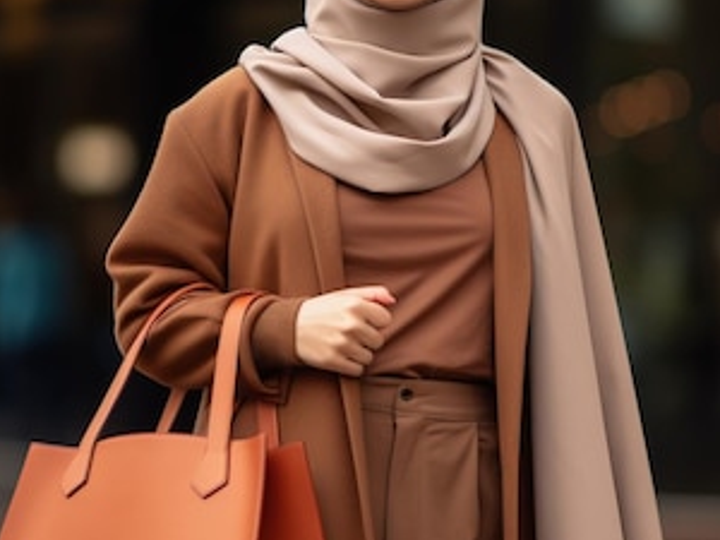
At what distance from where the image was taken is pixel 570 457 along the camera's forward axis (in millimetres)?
3912

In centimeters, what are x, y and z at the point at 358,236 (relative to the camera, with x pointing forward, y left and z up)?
(391, 0, 5)

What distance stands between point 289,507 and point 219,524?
0.35 feet

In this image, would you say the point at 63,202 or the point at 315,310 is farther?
the point at 63,202

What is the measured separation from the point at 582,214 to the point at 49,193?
18.6 m

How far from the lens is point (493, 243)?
12.9 ft

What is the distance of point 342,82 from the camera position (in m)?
3.86

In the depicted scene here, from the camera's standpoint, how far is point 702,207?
57.1 ft

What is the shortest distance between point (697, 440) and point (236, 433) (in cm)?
1366

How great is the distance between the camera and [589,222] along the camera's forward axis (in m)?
4.10

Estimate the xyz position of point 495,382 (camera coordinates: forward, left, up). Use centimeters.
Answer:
(391, -18, -15)

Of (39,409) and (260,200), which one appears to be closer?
(260,200)

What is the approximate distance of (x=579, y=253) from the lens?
4.09m

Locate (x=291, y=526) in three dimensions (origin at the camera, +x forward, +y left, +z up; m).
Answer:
(3.70, 0.09, -0.33)

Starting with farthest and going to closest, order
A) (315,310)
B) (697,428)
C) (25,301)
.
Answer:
1. (25,301)
2. (697,428)
3. (315,310)

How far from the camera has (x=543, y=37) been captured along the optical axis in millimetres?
18443

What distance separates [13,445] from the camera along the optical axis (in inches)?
879

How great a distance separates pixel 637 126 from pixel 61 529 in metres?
14.0

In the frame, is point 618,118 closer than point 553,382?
No

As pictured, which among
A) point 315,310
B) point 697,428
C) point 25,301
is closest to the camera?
point 315,310

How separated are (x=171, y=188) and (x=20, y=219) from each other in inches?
731

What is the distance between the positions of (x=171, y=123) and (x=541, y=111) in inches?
20.8

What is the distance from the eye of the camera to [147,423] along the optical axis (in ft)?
66.8
